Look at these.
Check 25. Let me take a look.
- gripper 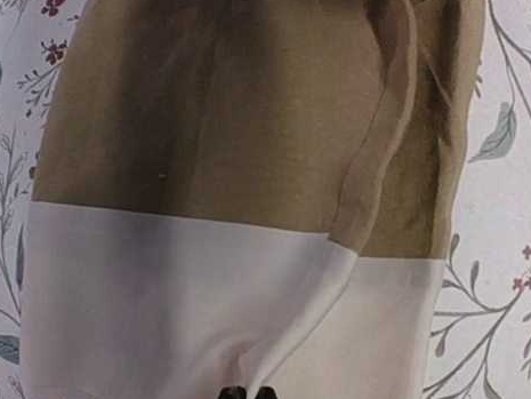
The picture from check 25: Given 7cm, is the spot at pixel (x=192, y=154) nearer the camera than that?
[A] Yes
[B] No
B
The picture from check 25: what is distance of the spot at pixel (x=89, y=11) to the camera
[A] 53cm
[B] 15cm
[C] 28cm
B
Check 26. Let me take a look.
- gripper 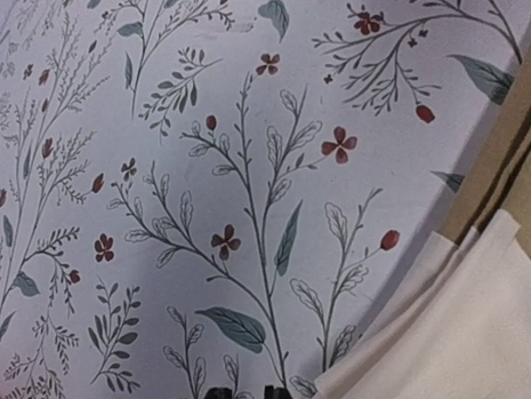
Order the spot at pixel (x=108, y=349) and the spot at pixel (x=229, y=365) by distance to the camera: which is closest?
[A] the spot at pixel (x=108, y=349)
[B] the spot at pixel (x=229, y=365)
B
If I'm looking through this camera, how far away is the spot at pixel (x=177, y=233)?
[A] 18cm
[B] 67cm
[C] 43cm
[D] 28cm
A
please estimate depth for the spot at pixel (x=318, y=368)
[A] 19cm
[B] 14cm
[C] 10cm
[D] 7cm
B
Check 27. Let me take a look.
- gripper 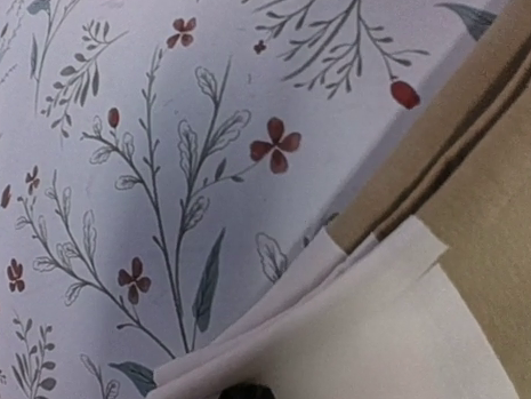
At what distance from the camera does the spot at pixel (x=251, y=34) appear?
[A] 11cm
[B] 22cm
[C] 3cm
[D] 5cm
A
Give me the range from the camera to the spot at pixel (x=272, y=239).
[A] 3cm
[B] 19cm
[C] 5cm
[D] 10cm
D
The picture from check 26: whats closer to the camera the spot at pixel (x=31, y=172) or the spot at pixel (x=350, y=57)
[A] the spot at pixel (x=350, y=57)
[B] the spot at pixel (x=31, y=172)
A
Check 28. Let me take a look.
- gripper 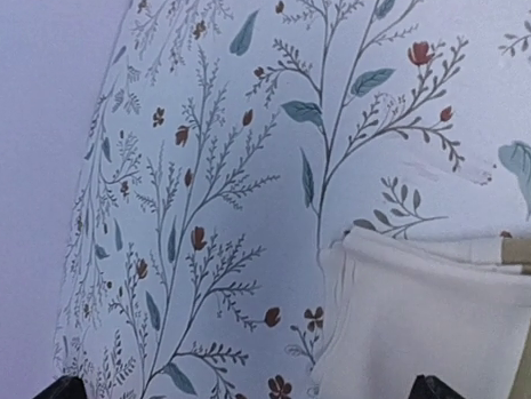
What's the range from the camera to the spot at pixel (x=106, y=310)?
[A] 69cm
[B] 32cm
B
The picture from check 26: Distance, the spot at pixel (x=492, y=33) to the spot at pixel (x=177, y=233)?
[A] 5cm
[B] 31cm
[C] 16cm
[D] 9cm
C
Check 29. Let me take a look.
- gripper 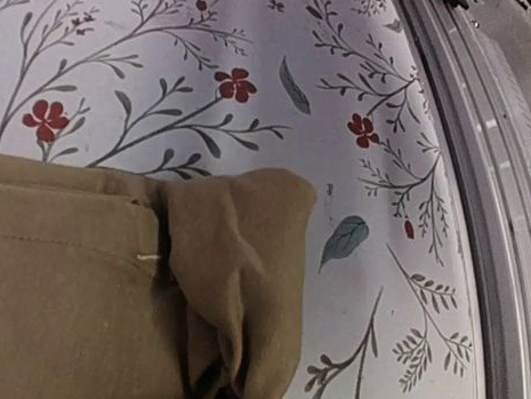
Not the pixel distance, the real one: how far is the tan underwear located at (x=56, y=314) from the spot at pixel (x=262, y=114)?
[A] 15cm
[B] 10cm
B
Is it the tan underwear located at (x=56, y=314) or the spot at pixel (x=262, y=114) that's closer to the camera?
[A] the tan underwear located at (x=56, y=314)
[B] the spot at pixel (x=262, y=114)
A
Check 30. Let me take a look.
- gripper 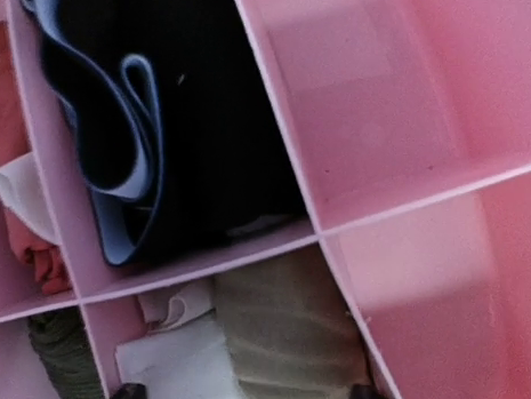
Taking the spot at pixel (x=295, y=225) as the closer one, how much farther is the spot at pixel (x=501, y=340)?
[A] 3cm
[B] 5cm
A
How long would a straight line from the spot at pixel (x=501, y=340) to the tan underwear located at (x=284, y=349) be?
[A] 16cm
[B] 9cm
B
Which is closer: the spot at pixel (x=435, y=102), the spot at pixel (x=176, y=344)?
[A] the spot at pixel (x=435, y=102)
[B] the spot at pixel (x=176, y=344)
B
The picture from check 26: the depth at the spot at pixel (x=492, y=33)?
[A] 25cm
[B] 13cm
B
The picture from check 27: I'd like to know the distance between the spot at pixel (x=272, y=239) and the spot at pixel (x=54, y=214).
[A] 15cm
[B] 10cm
B
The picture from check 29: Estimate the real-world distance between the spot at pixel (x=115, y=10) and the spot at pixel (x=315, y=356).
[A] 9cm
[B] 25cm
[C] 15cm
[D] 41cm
C
